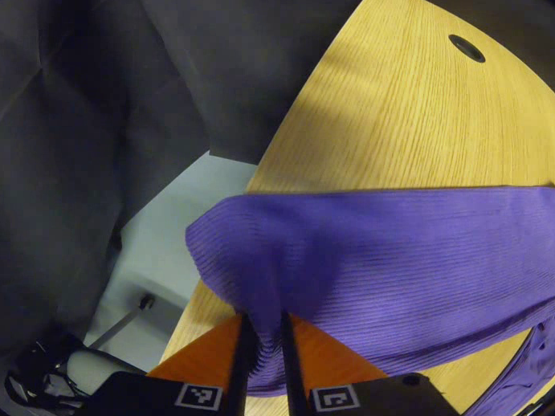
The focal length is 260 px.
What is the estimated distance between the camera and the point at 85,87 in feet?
1.104

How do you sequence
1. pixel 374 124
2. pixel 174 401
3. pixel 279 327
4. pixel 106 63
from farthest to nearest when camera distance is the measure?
pixel 106 63 > pixel 374 124 > pixel 279 327 > pixel 174 401

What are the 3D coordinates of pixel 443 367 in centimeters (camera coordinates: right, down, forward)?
(12.9, 13.5, 12.7)

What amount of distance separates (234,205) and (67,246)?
1.620 ft

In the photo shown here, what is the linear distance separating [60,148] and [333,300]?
0.474 m

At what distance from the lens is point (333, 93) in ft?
0.551

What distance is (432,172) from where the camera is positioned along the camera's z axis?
0.521 feet

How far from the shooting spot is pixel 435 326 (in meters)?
0.127

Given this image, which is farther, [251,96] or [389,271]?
[251,96]

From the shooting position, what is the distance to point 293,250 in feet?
0.476

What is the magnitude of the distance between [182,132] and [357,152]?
2.248 feet

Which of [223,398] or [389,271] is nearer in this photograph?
[223,398]

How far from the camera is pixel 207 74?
53.8 cm

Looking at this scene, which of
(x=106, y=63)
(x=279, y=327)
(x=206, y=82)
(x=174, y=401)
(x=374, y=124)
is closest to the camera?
(x=174, y=401)

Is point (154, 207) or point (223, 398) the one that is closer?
point (223, 398)

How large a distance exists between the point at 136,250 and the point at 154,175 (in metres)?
0.312

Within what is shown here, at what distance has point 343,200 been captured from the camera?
0.149 metres

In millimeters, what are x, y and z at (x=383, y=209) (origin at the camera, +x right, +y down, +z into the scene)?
(66, 1, 149)

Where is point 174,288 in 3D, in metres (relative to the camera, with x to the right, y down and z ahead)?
(-0.345, 0.308, 0.777)

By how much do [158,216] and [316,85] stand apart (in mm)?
809

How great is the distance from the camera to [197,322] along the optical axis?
14.1 cm

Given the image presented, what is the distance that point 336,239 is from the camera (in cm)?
14.7

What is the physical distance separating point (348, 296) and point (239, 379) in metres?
0.086
